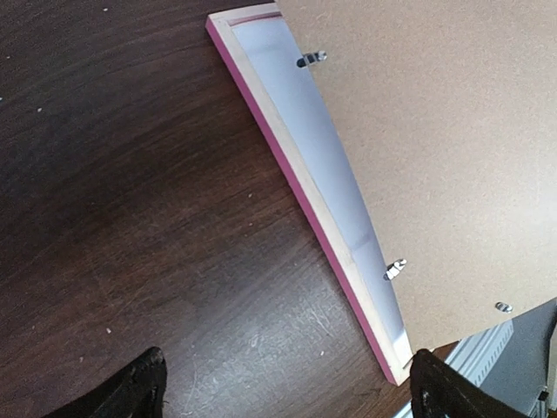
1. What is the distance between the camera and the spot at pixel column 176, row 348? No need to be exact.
About 0.21 m from the camera.
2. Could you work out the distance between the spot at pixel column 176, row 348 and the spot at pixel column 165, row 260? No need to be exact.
Close to 0.07 m.
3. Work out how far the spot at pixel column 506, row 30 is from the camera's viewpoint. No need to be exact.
It's about 0.15 m away.
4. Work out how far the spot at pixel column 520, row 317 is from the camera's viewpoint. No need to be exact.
0.42 m from the camera.
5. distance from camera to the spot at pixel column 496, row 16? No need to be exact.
0.15 m, roughly.
